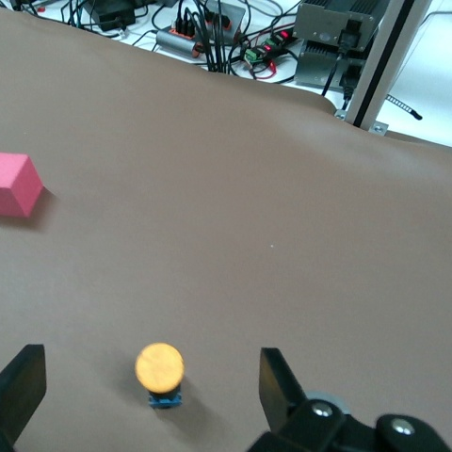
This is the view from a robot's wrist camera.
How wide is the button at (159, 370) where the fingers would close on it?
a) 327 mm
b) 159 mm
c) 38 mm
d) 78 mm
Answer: c
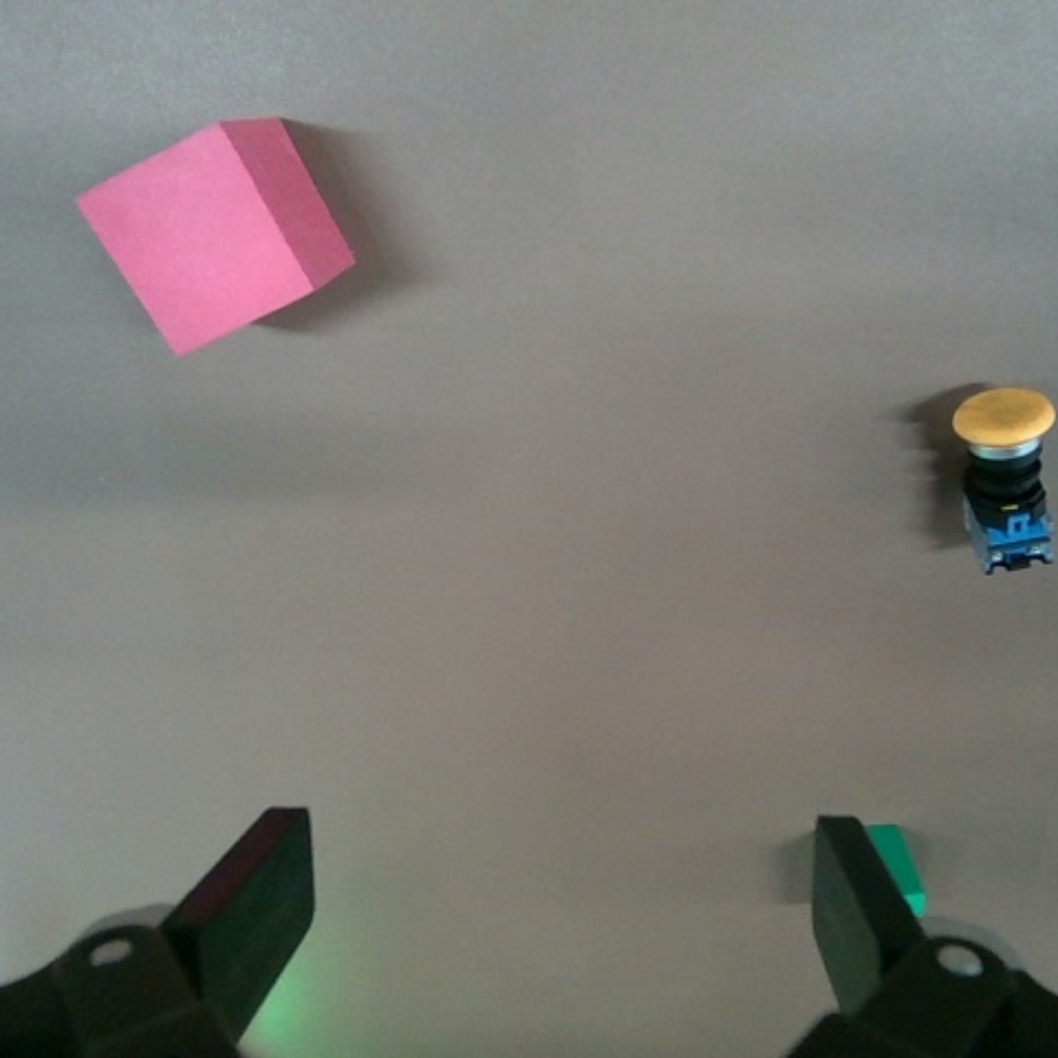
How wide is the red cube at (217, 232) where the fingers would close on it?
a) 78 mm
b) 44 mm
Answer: a
